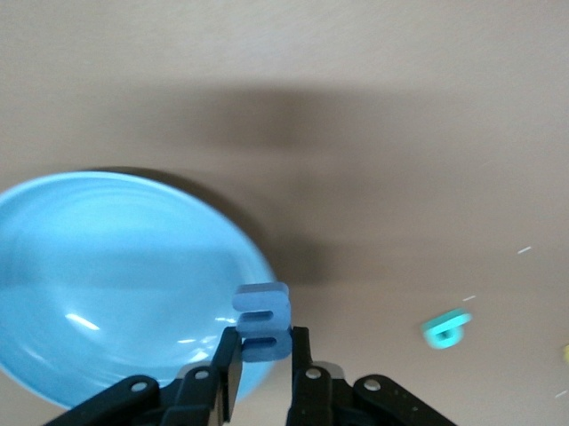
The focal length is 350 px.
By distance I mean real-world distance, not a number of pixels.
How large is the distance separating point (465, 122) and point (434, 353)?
18.3 centimetres

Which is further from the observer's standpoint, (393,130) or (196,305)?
(196,305)

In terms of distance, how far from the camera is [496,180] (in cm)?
21.6

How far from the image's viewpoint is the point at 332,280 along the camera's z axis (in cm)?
24.2

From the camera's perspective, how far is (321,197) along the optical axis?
0.709 ft

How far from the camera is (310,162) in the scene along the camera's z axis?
207mm

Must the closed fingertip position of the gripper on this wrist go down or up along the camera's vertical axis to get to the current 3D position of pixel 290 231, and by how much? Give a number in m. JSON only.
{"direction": "up", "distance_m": 0.053}

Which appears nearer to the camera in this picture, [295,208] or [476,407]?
[295,208]

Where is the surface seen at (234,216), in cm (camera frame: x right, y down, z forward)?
(-3.4, 0.0, 21.9)

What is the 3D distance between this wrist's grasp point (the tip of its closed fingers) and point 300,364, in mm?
42

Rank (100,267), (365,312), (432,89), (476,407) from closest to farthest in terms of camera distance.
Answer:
(432,89) → (100,267) → (365,312) → (476,407)

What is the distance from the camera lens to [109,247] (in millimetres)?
218

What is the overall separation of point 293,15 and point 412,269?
0.177 metres

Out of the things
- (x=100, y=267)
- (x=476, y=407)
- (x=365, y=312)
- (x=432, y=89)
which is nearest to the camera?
(x=432, y=89)

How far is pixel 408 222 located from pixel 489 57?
0.104 m

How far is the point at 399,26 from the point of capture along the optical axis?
0.178 metres

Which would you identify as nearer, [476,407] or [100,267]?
[100,267]

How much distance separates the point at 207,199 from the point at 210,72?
7.3cm

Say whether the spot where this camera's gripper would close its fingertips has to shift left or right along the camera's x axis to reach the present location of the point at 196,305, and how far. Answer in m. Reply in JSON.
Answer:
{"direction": "left", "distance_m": 0.053}

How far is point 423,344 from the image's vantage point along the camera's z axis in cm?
27.1

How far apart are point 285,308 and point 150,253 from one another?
0.113 meters

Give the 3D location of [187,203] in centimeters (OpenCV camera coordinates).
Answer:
(-5.7, -0.8, 19.6)

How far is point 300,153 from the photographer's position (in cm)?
20.4

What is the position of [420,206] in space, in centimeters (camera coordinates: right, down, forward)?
(8.6, -0.7, 22.1)

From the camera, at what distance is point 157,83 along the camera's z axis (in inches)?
7.31

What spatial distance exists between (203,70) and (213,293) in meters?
0.140

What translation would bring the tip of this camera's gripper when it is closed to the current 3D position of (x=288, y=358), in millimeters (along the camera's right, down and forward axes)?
(11, 50, 106)
